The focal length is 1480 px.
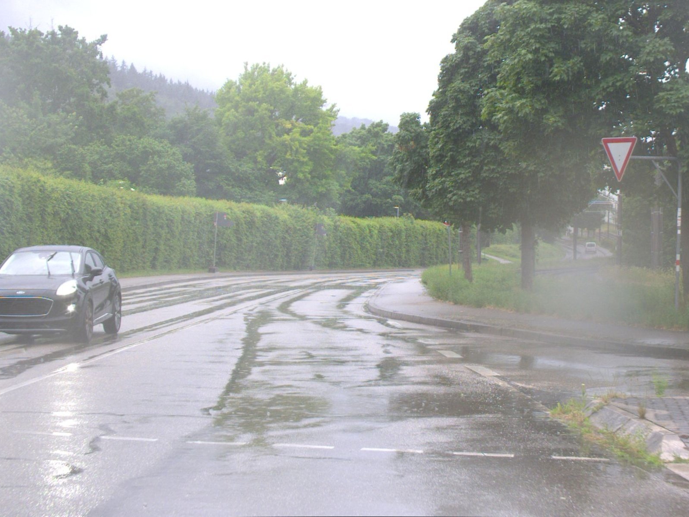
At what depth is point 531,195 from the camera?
130ft

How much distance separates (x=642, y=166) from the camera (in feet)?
80.7

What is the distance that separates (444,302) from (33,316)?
15889 mm

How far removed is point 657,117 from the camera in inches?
1009

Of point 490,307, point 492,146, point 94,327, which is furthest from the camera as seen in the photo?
point 492,146

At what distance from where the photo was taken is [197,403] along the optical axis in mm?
14159

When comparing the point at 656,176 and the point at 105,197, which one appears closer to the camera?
the point at 656,176

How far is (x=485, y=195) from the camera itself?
36.9 m

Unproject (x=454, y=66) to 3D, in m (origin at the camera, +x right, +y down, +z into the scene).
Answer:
(2.86, -4.94, 38.21)

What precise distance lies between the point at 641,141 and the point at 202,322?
922cm

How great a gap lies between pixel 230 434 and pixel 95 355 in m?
7.74

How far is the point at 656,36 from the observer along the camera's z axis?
2860 centimetres

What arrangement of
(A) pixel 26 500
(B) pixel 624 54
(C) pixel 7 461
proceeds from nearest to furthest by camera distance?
(A) pixel 26 500 → (C) pixel 7 461 → (B) pixel 624 54

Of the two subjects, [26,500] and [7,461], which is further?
[7,461]

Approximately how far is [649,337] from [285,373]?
8861 millimetres

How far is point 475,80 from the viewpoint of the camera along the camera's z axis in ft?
123

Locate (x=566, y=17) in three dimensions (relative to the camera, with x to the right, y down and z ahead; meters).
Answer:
(3.97, -4.30, 26.39)

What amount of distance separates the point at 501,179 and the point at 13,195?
61.8ft

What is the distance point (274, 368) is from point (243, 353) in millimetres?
2302

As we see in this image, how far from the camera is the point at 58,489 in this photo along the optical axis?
29.8 ft

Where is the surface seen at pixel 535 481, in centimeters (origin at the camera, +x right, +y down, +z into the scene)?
(127, 147, 979)

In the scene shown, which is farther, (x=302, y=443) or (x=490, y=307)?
(x=490, y=307)

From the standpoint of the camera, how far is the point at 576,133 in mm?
27776
